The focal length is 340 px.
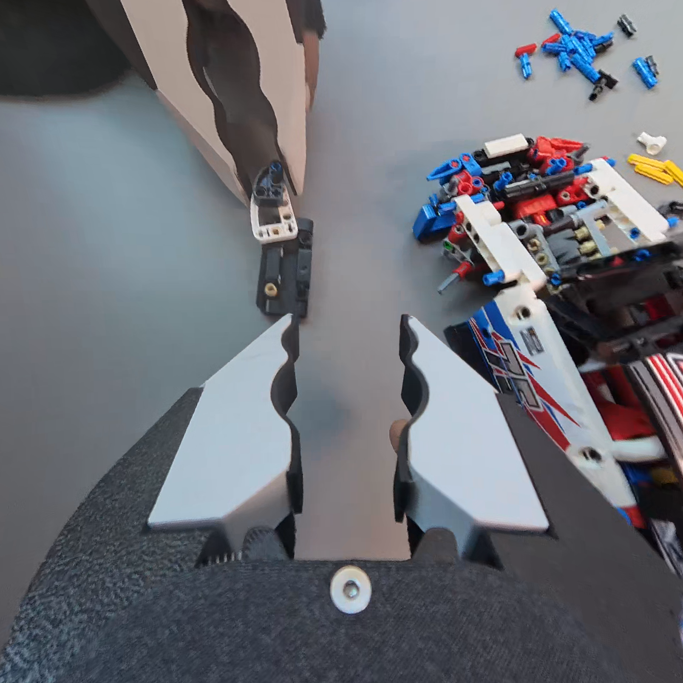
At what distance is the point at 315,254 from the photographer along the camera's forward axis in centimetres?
20.1

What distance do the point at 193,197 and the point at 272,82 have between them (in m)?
0.079

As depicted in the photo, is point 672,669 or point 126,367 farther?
point 126,367

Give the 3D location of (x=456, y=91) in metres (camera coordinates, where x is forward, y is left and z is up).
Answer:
(0.234, -0.079, 0.170)

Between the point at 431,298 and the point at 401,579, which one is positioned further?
the point at 431,298

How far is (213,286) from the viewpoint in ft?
0.639

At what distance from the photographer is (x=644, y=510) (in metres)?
0.120

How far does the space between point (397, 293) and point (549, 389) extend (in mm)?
92

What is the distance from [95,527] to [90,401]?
142mm

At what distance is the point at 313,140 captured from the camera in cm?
22.1

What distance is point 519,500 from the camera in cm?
6.4

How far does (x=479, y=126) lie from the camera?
227 mm

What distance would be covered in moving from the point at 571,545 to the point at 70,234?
25.8 centimetres

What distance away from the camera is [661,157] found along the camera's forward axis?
0.225m

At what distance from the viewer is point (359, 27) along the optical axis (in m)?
0.246

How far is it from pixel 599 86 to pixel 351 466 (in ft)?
0.983

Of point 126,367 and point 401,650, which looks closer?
point 401,650

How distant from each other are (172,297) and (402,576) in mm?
185

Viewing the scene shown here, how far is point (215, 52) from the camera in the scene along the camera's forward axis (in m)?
0.236

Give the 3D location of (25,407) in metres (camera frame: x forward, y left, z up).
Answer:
(0.176, 0.157, -0.033)

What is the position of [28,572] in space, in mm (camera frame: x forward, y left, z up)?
(157, 141, -105)
